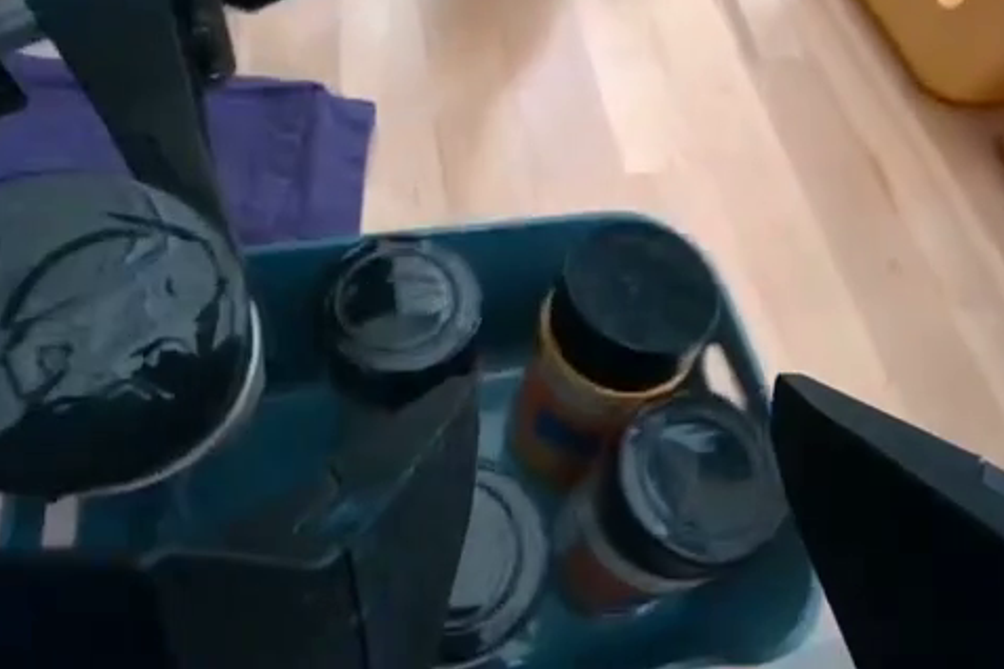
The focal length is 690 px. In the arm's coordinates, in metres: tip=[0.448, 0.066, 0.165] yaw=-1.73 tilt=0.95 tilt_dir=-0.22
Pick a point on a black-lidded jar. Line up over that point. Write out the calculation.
Black-lidded jar: pixel (689, 493)
Going straight down, the gripper lands at: (569, 564)
Offset right in the picture ≈ 0.024 m
Offset up in the picture ≈ 0.006 m
Picture right, in the arm's axes = (cos(yaw), sin(yaw)) = (cos(-1.73), sin(-1.73)) = (-0.159, -0.987)
Picture up, in the arm's axes = (-sin(yaw), cos(yaw)) = (0.987, -0.159)
Move = offset right × picture right + offset up × picture up = 0.024 × (-0.159, -0.987) + 0.006 × (0.987, -0.159) = (0.002, -0.025) m
Goal = tip + move = (0.448, 0.066) + (0.002, -0.025) = (0.450, 0.041) m
Distance to move = √(0.002² + (-0.025)²) = 0.025 m
Lined up before moving (within 0.02 m)? 0.025 ≥ 0.02, so no
